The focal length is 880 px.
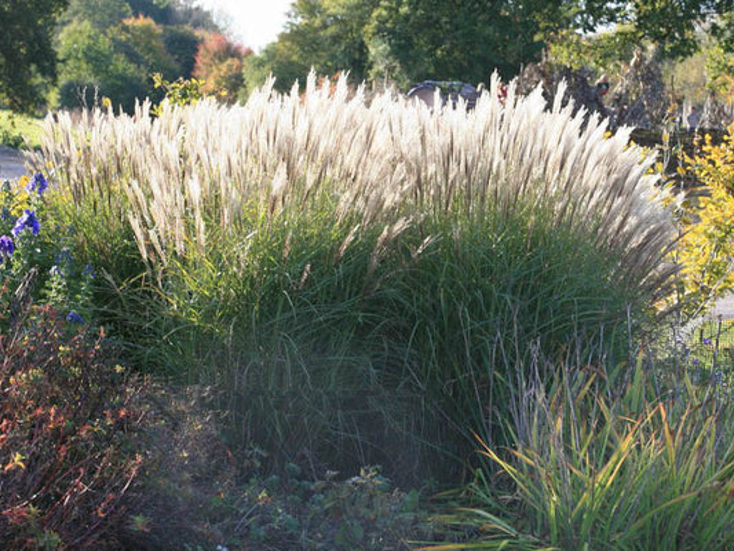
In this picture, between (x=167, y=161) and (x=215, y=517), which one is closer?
(x=215, y=517)

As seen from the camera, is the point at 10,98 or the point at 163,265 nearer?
the point at 163,265

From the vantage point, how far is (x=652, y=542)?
2638 millimetres

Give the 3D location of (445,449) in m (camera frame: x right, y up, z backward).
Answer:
(0.33, -0.73, -3.69)

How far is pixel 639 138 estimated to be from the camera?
1751cm

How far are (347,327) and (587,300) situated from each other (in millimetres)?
1081

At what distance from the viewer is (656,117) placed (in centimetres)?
1852

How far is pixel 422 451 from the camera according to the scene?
3659 mm

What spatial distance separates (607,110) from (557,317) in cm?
1543

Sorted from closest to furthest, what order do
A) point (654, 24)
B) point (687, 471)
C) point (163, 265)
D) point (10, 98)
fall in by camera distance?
1. point (687, 471)
2. point (163, 265)
3. point (654, 24)
4. point (10, 98)

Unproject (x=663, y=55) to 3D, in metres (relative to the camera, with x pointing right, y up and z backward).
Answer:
(6.76, 5.02, -19.96)

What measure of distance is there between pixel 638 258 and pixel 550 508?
1.93 m

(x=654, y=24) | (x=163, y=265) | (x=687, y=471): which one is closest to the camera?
(x=687, y=471)

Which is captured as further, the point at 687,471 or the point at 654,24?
the point at 654,24

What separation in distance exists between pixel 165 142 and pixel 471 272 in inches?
63.7

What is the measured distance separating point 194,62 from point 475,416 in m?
68.6

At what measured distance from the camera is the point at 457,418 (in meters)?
3.67

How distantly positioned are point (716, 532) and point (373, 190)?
190 centimetres

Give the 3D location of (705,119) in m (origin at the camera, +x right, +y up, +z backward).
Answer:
(7.85, 3.62, -20.24)

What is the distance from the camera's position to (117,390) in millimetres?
2950

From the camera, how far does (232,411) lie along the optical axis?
3.41 metres

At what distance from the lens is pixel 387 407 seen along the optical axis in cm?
358

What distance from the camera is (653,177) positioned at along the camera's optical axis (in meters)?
5.33
